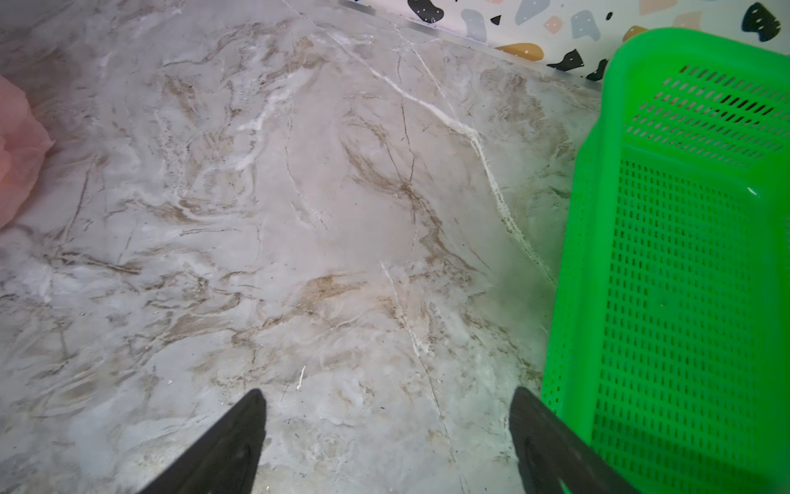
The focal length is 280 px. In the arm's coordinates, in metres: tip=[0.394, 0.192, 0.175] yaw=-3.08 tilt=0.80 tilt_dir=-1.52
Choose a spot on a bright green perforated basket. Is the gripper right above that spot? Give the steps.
Bright green perforated basket: at (668, 373)
Spot straight below the gripper: (386, 371)
Gap right in the picture ≈ 0.248 m
Gap up in the picture ≈ 0.001 m
Picture right, in the arm's axes = (cos(yaw), sin(yaw)) = (cos(-3.08), sin(-3.08)) = (-0.998, -0.062)
Picture up, in the arm's axes = (-sin(yaw), cos(yaw)) = (0.062, -0.998)
Move = gap right × picture right + gap up × picture up = 0.248 × (-0.998, -0.062) + 0.001 × (0.062, -0.998) = (-0.247, -0.016) m
Target = tip + move = (0.394, 0.192) + (-0.247, -0.016) = (0.147, 0.176) m
Distance to move = √((-0.247)² + (-0.016)²) = 0.248 m
Lined up (within 0.02 m)? 0.248 ≥ 0.02, so no
